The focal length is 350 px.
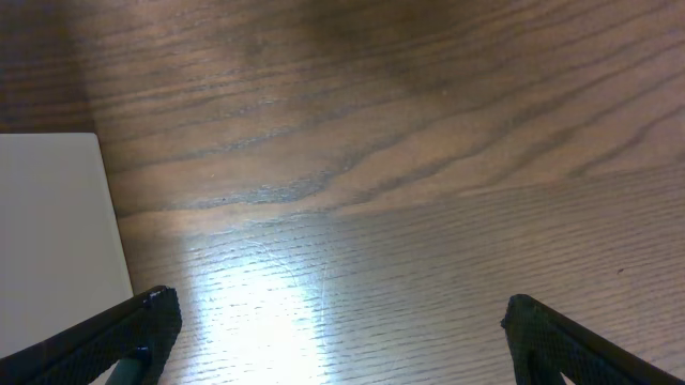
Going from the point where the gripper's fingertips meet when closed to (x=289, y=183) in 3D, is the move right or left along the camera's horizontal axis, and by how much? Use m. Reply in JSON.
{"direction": "left", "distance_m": 0.029}

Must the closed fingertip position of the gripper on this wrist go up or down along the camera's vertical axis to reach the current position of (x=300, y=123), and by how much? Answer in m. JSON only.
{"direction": "up", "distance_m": 0.073}

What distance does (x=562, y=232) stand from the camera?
0.693 feet

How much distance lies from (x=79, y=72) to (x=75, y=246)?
9.5cm

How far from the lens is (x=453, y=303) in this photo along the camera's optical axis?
217 mm

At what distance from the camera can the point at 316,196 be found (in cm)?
20.4

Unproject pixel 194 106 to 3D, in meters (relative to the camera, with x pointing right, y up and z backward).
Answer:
(-0.081, 0.047, -0.193)

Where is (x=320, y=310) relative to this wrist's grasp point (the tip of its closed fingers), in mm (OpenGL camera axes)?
(-11, -40, -121)

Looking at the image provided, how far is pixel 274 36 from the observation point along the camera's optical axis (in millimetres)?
189

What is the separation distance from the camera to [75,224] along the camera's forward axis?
0.172m

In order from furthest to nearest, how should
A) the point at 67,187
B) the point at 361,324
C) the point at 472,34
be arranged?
the point at 361,324
the point at 472,34
the point at 67,187

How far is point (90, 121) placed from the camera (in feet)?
0.634

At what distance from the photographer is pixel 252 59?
19.0cm

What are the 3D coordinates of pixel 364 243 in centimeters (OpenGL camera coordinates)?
(1.5, -3.1, -20.9)

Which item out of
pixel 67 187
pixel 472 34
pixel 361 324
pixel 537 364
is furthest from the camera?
pixel 361 324

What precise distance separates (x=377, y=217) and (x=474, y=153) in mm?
68

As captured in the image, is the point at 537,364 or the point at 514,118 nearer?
the point at 537,364

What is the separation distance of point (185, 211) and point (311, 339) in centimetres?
11.1

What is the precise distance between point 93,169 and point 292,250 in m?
0.119

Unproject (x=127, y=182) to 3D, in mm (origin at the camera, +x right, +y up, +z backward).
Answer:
(-122, 5, -199)

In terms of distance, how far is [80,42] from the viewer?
0.186 m

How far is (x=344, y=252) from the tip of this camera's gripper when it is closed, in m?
0.115

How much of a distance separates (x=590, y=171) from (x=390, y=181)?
0.395 feet

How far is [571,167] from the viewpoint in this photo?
0.671 feet

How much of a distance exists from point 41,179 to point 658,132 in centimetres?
32.8

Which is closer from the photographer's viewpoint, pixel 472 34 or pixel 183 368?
pixel 472 34

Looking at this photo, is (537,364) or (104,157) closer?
(537,364)
